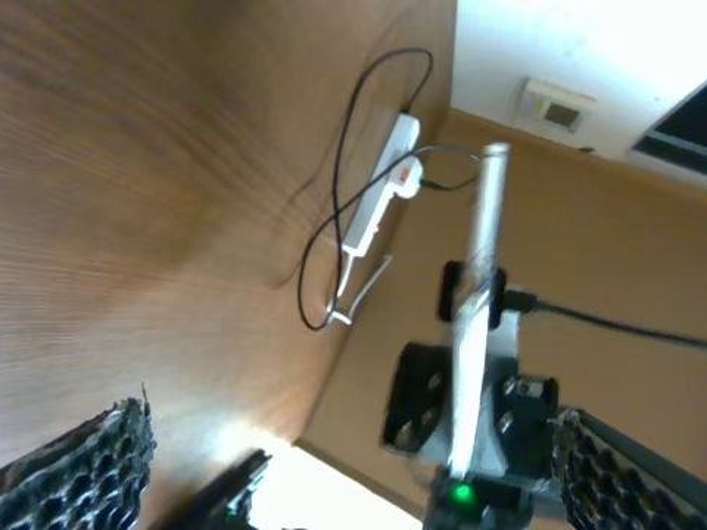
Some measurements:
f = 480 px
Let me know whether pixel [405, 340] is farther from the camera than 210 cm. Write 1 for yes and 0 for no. 0
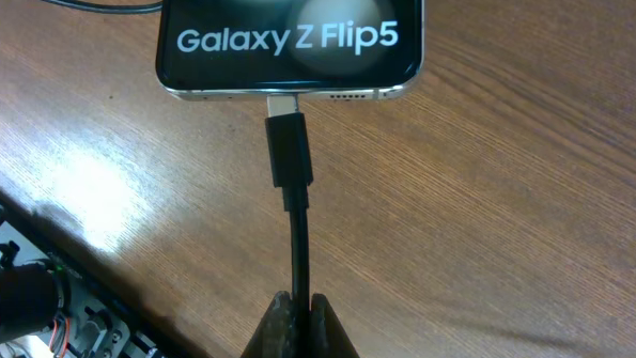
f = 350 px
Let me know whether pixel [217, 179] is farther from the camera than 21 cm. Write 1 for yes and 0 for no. 1
